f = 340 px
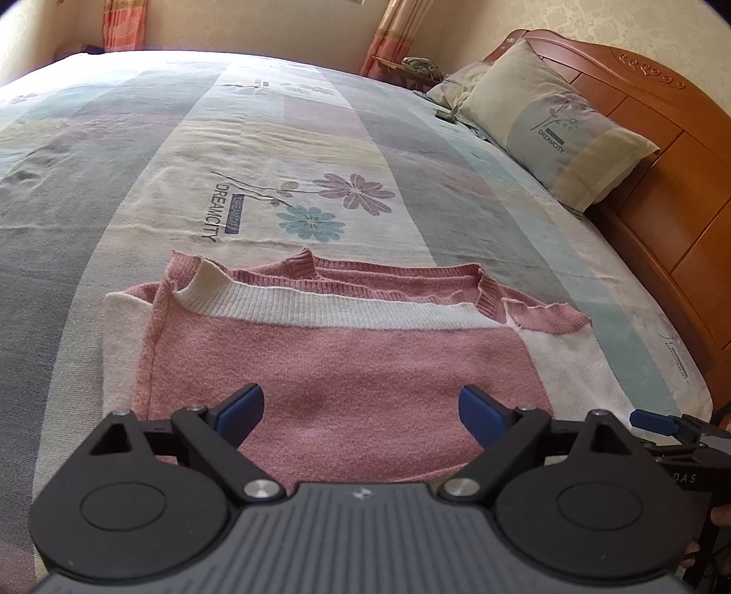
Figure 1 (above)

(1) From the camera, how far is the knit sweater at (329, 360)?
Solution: Around 21.8 centimeters
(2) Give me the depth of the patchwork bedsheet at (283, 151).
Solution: Around 46.3 centimeters
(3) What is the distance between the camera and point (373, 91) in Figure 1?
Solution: Around 105.2 centimeters
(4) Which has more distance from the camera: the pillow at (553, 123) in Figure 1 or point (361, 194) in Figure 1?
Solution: The pillow at (553, 123) in Figure 1
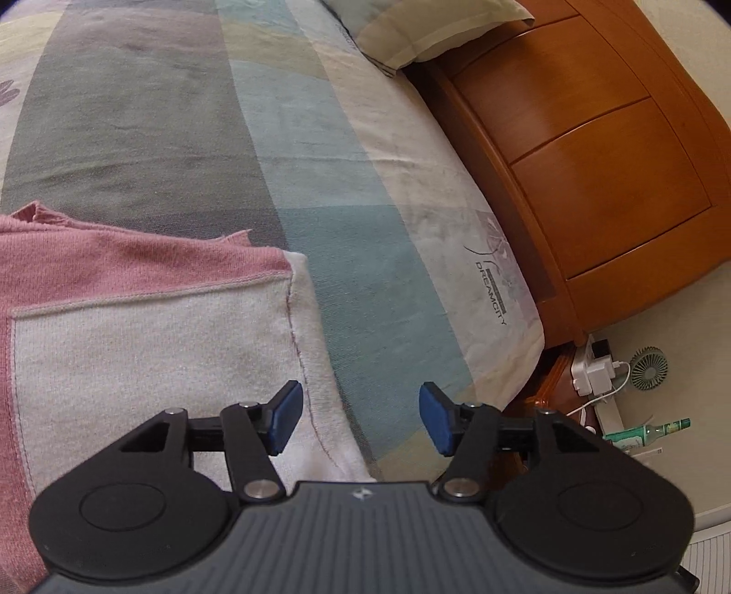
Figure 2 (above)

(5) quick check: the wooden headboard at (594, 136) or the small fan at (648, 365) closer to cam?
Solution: The wooden headboard
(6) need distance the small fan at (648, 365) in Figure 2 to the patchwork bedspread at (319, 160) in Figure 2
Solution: Around 82.5 centimeters
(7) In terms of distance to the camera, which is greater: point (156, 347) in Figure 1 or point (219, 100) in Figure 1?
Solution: Point (219, 100) in Figure 1
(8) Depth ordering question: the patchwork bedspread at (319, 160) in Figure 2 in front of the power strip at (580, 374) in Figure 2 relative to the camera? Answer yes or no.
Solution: Yes
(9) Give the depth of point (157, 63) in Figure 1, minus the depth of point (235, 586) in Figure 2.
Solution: 69.1 centimeters
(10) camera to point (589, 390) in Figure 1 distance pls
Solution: Around 29.4 centimeters
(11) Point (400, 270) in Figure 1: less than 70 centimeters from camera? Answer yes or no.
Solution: Yes
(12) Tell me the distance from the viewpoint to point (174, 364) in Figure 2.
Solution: Around 16.0 centimeters
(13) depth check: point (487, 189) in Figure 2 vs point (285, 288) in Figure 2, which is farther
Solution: Point (487, 189) in Figure 2
